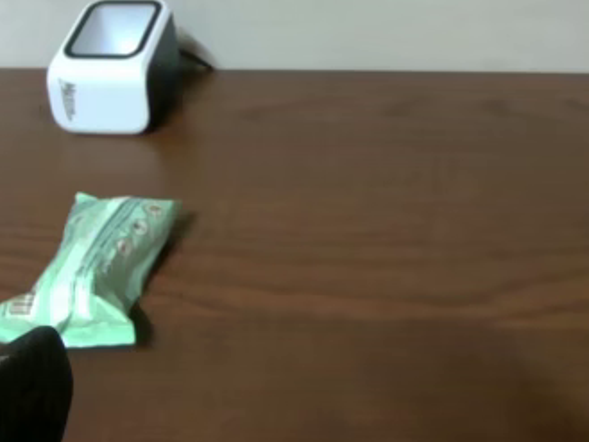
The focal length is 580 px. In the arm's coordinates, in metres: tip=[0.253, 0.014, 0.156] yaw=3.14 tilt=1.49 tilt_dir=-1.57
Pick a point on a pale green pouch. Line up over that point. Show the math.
Pale green pouch: at (86, 292)
Going straight down, the gripper lands: below the image
Gap right in the image: about -0.131 m
Gap up in the image: about 0.149 m
Image right, in the arm's axes = (cos(yaw), sin(yaw)) = (cos(3.14), sin(3.14)) = (-1.000, 0.002)
Image up, in the arm's axes = (-sin(yaw), cos(yaw)) = (-0.002, -1.000)
Move = gap right * image right + gap up * image up = -0.131 * (-1.000, 0.002) + 0.149 * (-0.002, -1.000) = (0.131, -0.149) m
Target = tip + move = (0.253, 0.014) + (0.131, -0.149) = (0.384, -0.135) m
Length of the move = sqrt(0.131^2 + (-0.149)^2) = 0.198 m
Lined up before moving (within 0.02 m)? 0.198 >= 0.02, so no
